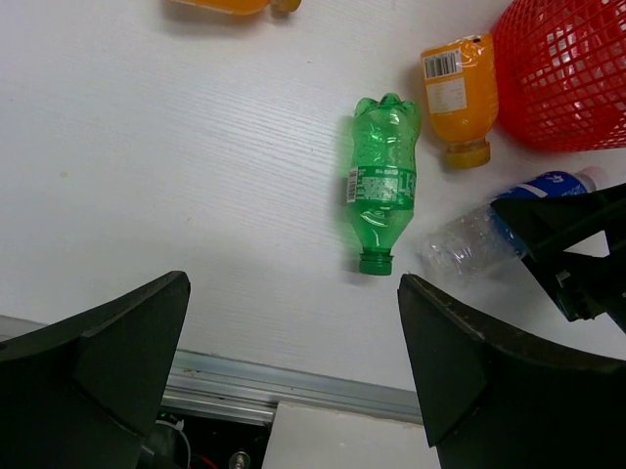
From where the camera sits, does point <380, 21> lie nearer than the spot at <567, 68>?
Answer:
no
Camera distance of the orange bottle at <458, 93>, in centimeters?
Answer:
33.6cm
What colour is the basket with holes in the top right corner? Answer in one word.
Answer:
Red
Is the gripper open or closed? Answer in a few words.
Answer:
It is open.
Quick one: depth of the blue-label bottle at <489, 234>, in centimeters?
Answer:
40.8cm
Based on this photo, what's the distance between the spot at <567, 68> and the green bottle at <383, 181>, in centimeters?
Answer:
17.0cm
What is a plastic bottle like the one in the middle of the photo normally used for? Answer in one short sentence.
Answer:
It is used for holding a drink.
